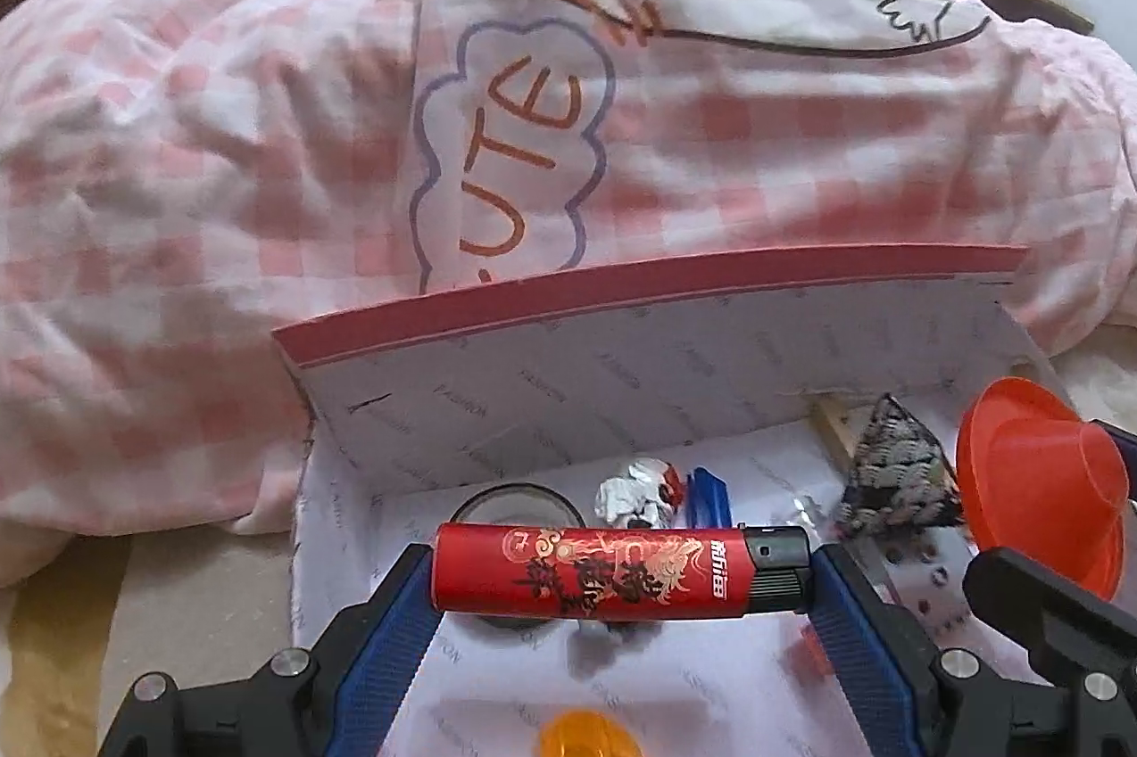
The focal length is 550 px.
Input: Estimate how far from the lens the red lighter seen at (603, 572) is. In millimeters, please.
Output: 105 millimeters
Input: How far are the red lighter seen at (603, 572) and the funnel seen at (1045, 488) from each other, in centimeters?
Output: 10.2 centimeters
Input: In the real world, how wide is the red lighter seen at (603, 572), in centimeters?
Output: 1.9 centimeters
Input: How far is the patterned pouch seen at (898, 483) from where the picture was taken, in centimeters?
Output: 16.1 centimeters
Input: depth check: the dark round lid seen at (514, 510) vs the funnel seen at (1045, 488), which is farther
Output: The dark round lid
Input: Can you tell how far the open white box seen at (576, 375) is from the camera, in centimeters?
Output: 17.5 centimeters
